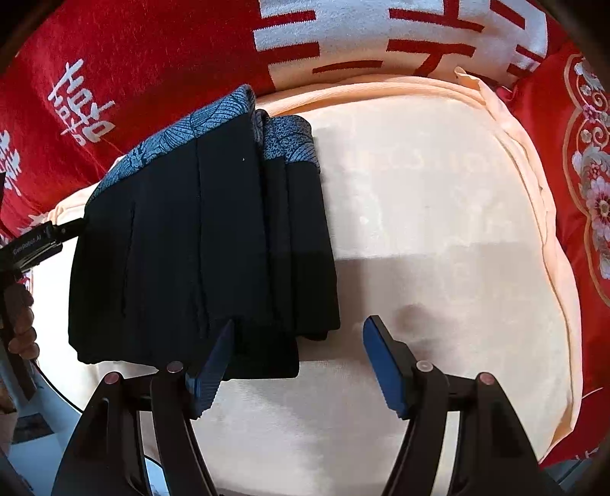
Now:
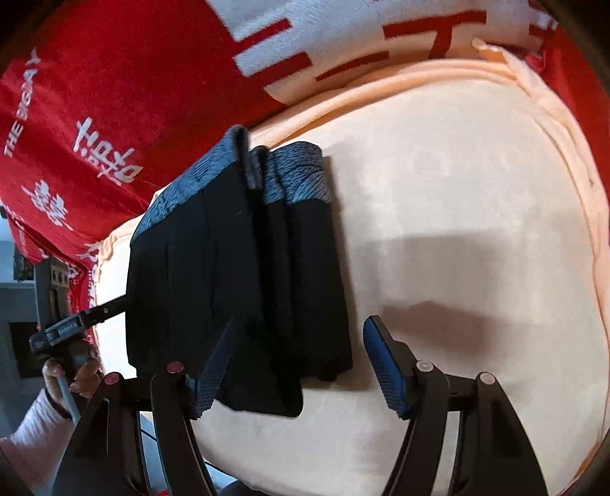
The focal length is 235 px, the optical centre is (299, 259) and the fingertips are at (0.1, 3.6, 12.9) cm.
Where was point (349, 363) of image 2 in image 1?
[337, 326]
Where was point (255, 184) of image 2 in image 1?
[259, 139]
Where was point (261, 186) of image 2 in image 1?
[262, 142]
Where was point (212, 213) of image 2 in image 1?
[203, 164]
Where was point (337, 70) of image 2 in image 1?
[334, 67]
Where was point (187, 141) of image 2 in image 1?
[171, 103]
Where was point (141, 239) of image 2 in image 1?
[102, 197]
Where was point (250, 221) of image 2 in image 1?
[257, 168]
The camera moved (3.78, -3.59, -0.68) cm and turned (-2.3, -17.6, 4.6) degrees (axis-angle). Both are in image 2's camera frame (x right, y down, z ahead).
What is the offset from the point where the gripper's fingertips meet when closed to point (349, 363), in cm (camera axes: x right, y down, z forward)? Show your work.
Same point in image 1: (337, 326)
Lens distortion: small
Without the rotation = (337, 326) rotated by (2.3, 17.6, -4.6) degrees = (422, 316)
Disparity in x = 422 - 349 = 73 px
Pixels from centre = 422 - 299 = 123 px
Depth = (focal length * move right - pixels from centre * move ahead) / disparity = (235 * 3.78 - 123 * (-0.68)) / 73 = (888.3 - (-83.64)) / 73 = 971.94 / 73 = 13.3 cm
Right of the camera ≈ 3.1 cm
Down from the camera ≈ 6.5 cm
From the fingertips = (right, down, depth) - fingertips = (3.1, 6.5, 13.3) - (0.1, 3.6, 12.9) = (3.0, 2.9, 0.4) cm
Between the fingers? no
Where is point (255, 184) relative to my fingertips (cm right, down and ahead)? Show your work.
Same point in image 1: (259, 139)
Lens distortion: noticeable, but triangulation still works here
Without the rotation = (259, 139) rotated by (2.3, 17.6, -4.6) degrees = (322, 129)
Disparity in x = 322 - 255 = 67 px
Pixels from centre = 322 - 299 = 23 px
Depth = (focal length * move right - pixels from centre * move ahead) / disparity = (235 * 3.78 - 23 * (-0.68)) / 67 = (888.3 - (-15.64)) / 67 = 903.94 / 67 = 13.5 cm
Right of the camera ≈ -2.6 cm
Down from the camera ≈ -4.5 cm
From the fingertips = (right, down, depth) - fingertips = (-2.6, -4.5, 13.5) - (0.1, 3.6, 12.9) = (-2.7, -8.1, 0.6) cm
Between the fingers? no
